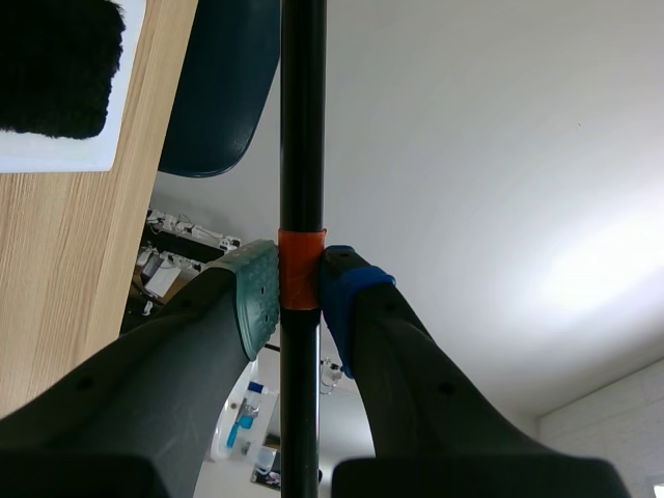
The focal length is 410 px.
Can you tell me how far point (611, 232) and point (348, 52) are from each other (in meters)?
1.102

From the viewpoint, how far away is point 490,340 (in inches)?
79.00

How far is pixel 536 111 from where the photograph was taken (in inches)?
46.19

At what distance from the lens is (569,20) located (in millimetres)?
1005

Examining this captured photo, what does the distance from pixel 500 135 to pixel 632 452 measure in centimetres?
165.9

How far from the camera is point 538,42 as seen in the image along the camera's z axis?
3.439 feet

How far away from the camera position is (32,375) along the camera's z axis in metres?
0.375

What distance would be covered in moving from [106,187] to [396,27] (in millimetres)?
948

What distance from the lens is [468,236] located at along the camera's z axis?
1549 mm

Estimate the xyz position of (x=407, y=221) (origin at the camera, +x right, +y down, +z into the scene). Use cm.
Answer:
(26.0, -9.6, 154.8)

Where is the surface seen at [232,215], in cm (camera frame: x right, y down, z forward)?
(-45.0, -13.4, 173.0)

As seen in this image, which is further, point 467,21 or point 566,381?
point 566,381

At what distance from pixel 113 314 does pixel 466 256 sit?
4.543 feet

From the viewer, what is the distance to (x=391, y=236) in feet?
5.300

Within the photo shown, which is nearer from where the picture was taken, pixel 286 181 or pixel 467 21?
pixel 286 181

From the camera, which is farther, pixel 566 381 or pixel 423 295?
pixel 566 381

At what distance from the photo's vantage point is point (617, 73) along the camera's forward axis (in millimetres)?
1070

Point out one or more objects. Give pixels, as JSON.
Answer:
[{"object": "matt orange tape band", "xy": [303, 272]}]
